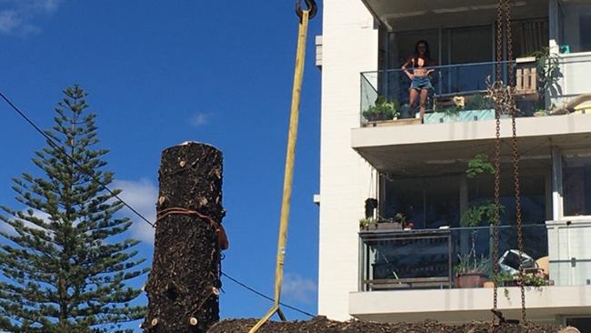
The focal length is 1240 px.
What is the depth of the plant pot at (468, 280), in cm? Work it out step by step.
Edge pixels: (454, 281), (486, 279)
True span ~ 36.9 cm
Span in the image = sqrt((486 - 454)**2 + (281 - 279)**2) = 32 px
Distance from the camera = focal length * true span / span in the image = 1240 * 36.9 / 32 = 1429.9 cm
